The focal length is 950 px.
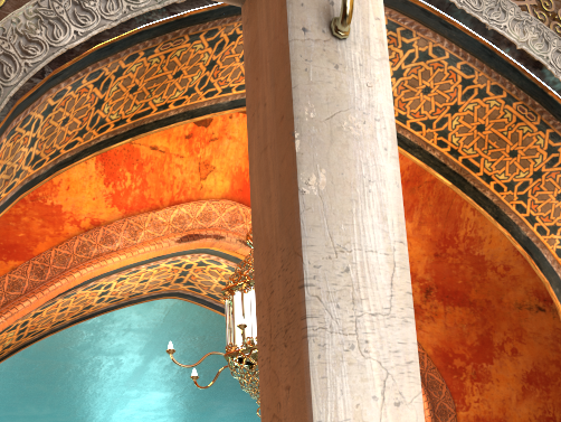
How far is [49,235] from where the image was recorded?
24.1 feet

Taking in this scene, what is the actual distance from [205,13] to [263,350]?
10.2 ft

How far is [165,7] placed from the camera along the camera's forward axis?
4537 millimetres

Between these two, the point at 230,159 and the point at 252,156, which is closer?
the point at 252,156

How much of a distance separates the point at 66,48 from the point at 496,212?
3.03 m

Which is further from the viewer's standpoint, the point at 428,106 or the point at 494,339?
the point at 494,339

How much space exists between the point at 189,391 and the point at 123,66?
7.38 meters

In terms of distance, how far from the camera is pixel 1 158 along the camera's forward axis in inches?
173

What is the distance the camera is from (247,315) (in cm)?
639

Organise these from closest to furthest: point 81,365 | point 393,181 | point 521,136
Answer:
1. point 393,181
2. point 521,136
3. point 81,365

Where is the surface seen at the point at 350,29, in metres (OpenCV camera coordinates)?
(0.13, -0.35, 1.94)

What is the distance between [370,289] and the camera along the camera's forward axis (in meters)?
1.71

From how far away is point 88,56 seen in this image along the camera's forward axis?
4348 millimetres

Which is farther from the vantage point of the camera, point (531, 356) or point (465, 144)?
point (531, 356)

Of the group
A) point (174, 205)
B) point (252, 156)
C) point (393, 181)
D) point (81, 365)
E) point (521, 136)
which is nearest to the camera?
point (393, 181)

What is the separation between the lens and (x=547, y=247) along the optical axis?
5984 millimetres

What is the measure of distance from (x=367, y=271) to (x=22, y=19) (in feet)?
9.24

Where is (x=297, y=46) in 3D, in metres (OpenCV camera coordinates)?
(0.03, -0.30, 1.89)

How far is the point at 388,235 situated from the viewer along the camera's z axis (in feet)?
5.82

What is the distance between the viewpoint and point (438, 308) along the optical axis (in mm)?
8250

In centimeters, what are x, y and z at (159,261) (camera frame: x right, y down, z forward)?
(-94, 41, 776)

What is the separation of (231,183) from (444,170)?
2.19m

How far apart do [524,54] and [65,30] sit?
2.44 meters
